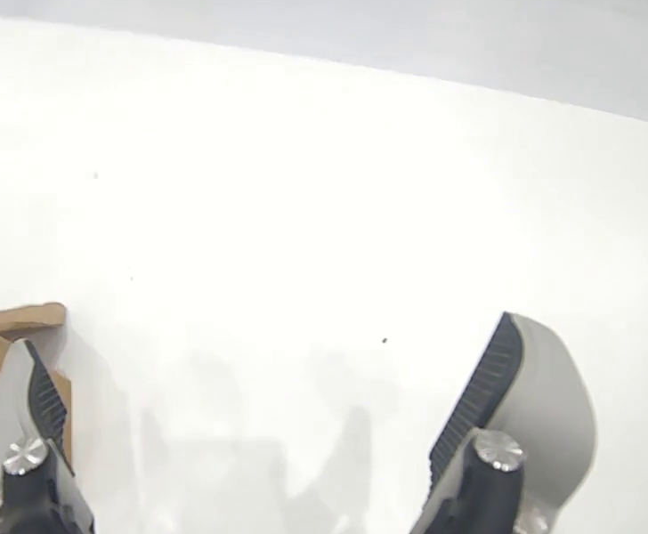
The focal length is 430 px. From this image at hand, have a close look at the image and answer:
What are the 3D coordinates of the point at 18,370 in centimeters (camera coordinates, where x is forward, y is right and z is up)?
(8.8, -7.2, -2.4)

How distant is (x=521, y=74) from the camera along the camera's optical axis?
5.237 ft

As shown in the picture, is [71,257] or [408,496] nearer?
[408,496]

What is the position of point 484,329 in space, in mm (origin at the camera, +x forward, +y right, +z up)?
(288, 100, -40)

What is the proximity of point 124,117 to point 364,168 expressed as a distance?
0.21 meters

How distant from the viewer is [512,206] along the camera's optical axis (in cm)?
34.5

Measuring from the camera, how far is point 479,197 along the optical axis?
13.67 inches

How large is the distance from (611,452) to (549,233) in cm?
14.8

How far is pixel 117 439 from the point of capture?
22.1 centimetres

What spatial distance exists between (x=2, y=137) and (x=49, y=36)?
0.15 metres

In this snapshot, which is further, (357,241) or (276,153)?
(276,153)

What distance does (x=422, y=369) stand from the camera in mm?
268

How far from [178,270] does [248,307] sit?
0.06 m

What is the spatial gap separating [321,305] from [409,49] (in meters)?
1.59

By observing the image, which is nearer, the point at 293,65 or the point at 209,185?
the point at 209,185

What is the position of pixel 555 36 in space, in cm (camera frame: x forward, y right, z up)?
(172.5, 80.5, 80.4)

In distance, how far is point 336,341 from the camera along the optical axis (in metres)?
0.27

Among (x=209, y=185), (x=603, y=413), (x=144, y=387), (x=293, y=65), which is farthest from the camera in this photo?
(x=293, y=65)

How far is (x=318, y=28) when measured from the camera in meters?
1.68

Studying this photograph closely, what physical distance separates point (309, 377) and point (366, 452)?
52 mm

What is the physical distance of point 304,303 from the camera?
283mm

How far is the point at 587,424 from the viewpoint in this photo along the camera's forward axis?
0.08m

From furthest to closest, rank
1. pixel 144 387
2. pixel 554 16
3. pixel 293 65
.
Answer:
pixel 554 16
pixel 293 65
pixel 144 387
